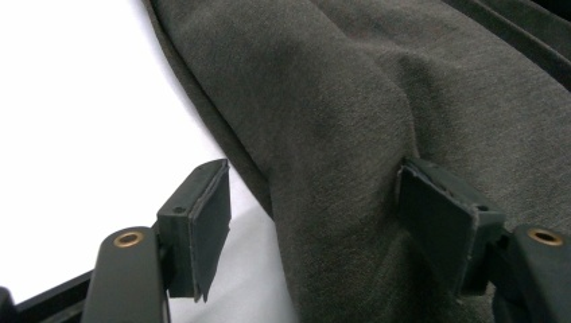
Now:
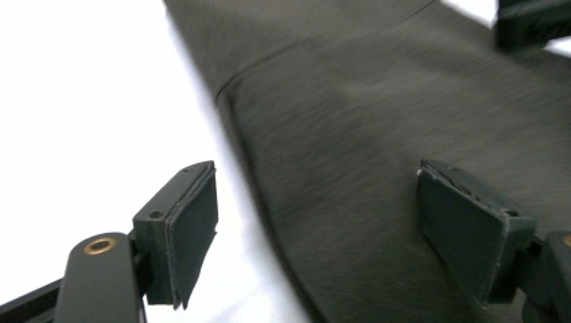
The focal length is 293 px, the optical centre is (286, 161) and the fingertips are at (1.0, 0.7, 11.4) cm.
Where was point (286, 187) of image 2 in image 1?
[216, 73]
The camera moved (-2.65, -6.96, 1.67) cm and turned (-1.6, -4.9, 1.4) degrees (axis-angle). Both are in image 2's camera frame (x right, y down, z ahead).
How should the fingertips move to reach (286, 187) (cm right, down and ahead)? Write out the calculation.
Same point in image 1: (216, 73)
Lens distortion: small
With the camera's turn undone = (216, 73) rotated by (1.6, 4.9, -1.4) degrees = (239, 67)
Parallax in y = 67 - 187 = -120 px
Pixels from centre = 67 - 161 = -94 px
Depth = (focal length × move down - pixels from centre × move ahead) / parallax = (293 × (-6.96) - (-94) × 1.67) / (-120) = (-2039.28 - (-156.98)) / (-120) = -1882.3 / (-120) = 15.7 cm
Right of the camera = (x - centre x) × depth / focal length = (286 - 286) × 15.7 / 293 = 0.0 cm
Down from the camera = (y - centre y) × depth / focal length = (187 - 161) × 15.7 / 293 = 1.4 cm
From the fingertips = (right, down, depth) - fingertips = (0.0, 1.4, 15.7) - (1.0, 0.7, 11.4) = (-1.0, 0.7, 4.3) cm
Between the fingers? no
